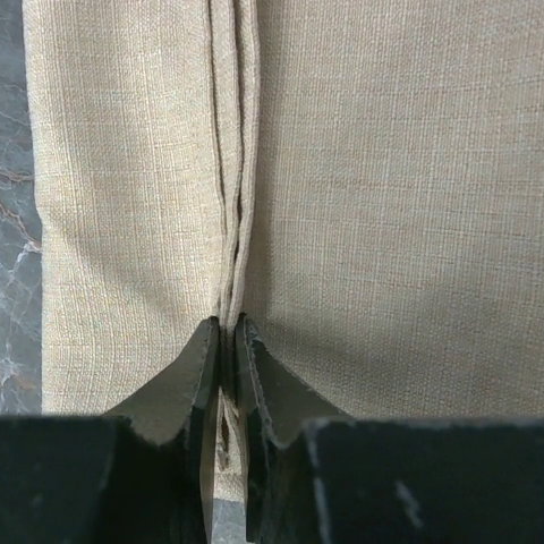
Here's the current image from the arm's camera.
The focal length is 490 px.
> Measure the sideways offset of the napkin at [435, 170] from the jaws. In cm, please. Format: JSON Count right as positive.
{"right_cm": 5.3}
> What's the z-distance of the napkin at [435, 170] from the camera? In cm, please. Format: JSON
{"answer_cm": 12.5}
